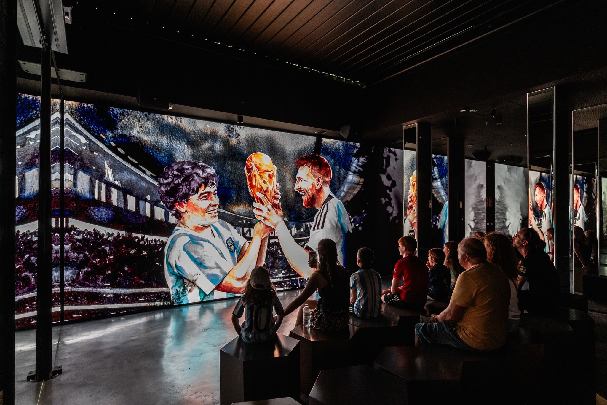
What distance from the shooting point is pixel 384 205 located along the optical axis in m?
8.56

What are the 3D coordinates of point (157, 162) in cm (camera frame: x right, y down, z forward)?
(-245, -68, 562)

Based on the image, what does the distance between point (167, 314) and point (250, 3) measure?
4.71 metres

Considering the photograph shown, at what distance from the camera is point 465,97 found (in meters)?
5.38

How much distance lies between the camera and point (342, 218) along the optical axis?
795 cm

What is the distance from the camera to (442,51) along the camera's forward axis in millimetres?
5547

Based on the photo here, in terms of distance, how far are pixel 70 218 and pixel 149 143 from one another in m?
1.62

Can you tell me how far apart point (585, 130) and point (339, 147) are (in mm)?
4896

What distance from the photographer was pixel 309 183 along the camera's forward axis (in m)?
7.52

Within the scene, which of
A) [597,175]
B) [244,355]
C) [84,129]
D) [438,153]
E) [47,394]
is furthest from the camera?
[438,153]

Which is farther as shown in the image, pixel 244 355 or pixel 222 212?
pixel 222 212

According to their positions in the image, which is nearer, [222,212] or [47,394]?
[47,394]

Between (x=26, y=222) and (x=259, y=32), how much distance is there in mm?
3935

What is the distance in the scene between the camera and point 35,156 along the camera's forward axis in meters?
2.71

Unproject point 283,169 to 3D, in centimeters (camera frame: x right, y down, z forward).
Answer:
(-43, -71, 714)

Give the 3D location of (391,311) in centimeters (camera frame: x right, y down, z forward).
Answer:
(96, 119, 368)

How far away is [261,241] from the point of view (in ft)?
22.2

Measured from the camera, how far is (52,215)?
4.43 m

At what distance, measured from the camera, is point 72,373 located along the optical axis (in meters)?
3.33

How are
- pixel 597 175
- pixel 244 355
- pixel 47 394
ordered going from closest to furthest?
pixel 244 355 → pixel 47 394 → pixel 597 175

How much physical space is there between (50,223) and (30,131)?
118 cm

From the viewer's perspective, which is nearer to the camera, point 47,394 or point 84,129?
point 47,394

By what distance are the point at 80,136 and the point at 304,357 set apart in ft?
14.8
